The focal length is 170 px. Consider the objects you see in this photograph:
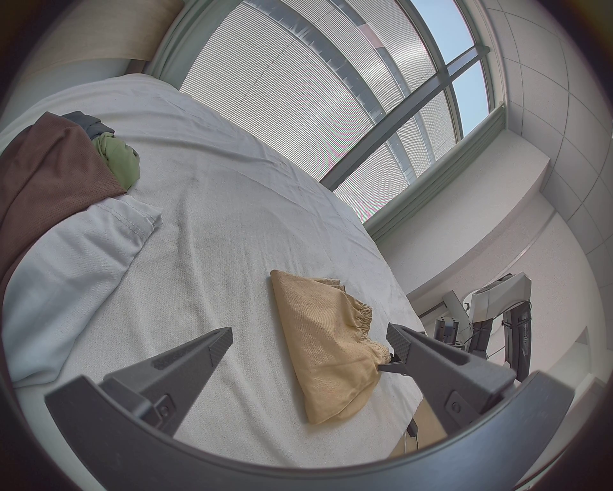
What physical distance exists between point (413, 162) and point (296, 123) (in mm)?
1237

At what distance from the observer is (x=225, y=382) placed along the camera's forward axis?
143 mm

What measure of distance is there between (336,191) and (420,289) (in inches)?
60.86

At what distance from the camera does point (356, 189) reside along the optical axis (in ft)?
5.022

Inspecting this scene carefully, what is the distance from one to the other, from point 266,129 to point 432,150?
1.650m

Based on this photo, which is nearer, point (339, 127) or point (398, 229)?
point (339, 127)

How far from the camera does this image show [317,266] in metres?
0.434

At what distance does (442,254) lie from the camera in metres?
1.551

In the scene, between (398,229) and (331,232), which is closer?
(331,232)

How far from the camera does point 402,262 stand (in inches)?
71.70

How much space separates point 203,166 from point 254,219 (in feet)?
0.638

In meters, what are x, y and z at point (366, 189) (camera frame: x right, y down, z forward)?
(0.610, -0.567, 1.556)

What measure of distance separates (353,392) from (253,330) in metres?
0.180

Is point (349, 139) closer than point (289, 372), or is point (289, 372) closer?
point (289, 372)

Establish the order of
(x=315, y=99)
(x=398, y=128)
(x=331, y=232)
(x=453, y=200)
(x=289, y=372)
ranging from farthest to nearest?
(x=453, y=200) > (x=398, y=128) > (x=315, y=99) > (x=331, y=232) > (x=289, y=372)

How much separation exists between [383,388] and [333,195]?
4.356ft

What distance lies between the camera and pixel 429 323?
183.3cm

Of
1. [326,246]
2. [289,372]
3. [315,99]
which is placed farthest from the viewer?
[315,99]

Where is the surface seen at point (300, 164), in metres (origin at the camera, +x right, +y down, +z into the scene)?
(-0.045, -0.672, 1.291)

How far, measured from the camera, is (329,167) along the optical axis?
4.552 ft

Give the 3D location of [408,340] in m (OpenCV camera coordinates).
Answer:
(0.052, 0.047, 0.068)

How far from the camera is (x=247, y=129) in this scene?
96.7cm

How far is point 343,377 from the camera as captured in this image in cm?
20.2
